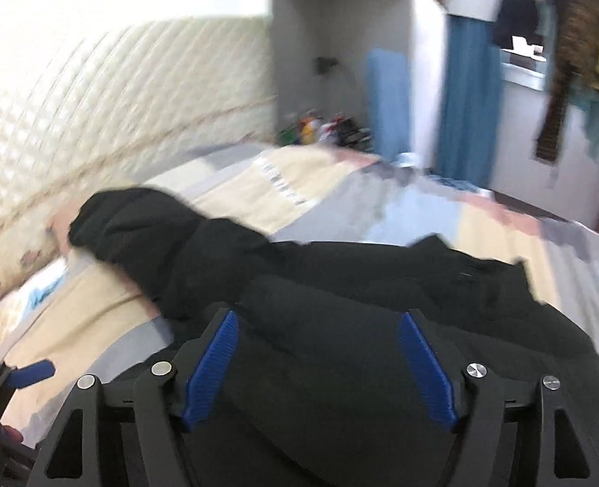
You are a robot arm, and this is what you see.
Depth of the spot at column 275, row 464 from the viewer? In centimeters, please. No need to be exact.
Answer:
Roughly 17 centimeters.
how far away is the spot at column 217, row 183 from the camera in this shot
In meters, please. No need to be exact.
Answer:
Roughly 0.54 meters.
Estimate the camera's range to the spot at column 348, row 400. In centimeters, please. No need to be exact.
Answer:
Roughly 19 centimeters.
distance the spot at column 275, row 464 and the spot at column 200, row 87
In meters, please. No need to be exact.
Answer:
Roughly 0.87 meters.
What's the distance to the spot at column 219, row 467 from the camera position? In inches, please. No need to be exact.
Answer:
Roughly 7 inches.
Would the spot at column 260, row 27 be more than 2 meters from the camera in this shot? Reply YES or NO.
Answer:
NO.
